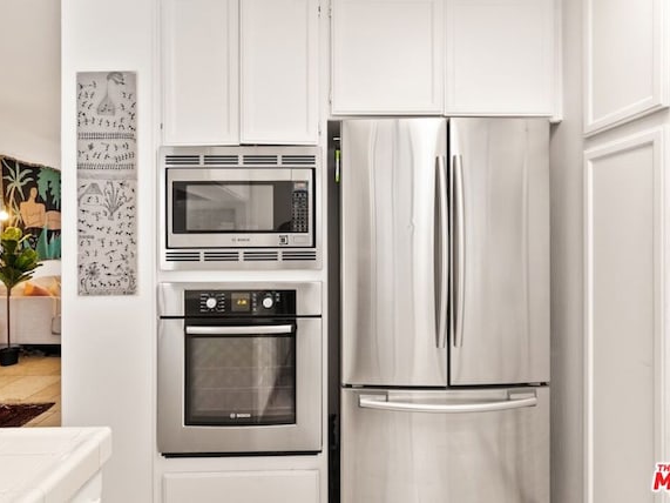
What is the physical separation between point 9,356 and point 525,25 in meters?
4.00

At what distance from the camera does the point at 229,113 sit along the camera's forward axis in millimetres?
2202

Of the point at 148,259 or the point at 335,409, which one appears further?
the point at 335,409

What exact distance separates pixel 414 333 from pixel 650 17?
1.30 meters

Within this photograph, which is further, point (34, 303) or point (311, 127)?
point (34, 303)

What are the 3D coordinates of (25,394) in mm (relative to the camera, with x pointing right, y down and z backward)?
(-1995, 918, -3554)

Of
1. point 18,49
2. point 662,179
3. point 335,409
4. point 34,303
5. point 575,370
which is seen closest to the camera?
point 662,179

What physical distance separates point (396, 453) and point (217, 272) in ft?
3.28

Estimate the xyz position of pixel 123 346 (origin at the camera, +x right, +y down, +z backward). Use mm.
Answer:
(-839, 375, -2193)

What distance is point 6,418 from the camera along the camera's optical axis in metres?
3.25

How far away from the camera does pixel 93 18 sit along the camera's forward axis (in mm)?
2188

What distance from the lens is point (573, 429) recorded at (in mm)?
2144

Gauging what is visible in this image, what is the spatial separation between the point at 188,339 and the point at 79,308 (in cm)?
45

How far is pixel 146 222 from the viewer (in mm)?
2205

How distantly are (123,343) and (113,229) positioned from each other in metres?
0.45

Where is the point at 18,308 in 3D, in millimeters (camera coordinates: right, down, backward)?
(-2442, 439, -4254)

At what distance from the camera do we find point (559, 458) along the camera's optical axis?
2.26 m

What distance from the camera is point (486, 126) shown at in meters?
2.18

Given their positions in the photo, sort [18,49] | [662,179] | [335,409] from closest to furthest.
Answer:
[662,179] → [335,409] → [18,49]

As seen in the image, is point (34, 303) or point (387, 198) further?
point (34, 303)

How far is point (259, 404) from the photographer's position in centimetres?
220

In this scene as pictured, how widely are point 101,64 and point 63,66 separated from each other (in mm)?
147

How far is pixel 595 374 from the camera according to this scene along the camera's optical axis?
1.97m
